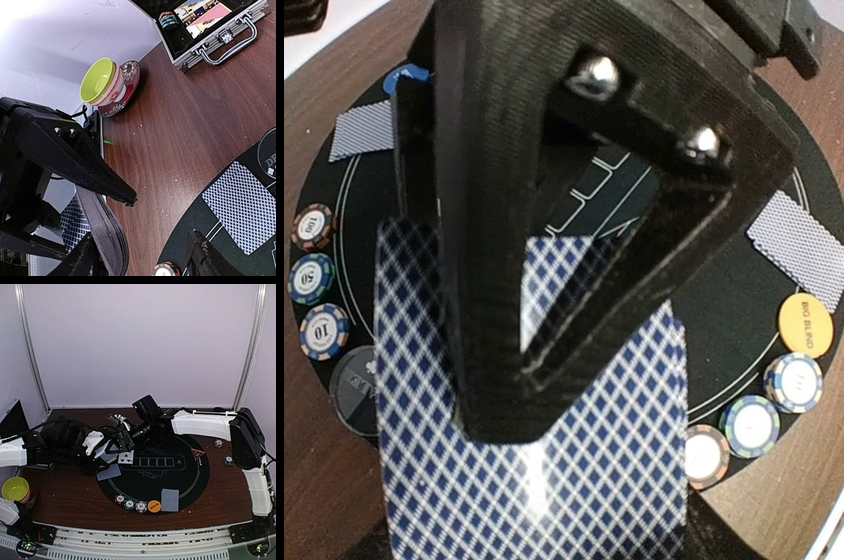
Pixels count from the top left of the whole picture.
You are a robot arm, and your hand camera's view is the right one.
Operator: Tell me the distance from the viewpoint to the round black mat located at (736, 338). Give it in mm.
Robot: 246 mm
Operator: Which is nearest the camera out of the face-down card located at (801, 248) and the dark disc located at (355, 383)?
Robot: the dark disc
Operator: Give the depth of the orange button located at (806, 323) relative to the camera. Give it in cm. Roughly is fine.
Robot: 25 cm
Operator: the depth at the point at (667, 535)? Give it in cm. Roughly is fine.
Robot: 7 cm
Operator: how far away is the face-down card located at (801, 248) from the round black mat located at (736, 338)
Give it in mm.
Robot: 98 mm
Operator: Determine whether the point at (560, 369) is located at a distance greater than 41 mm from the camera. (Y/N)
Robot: Y
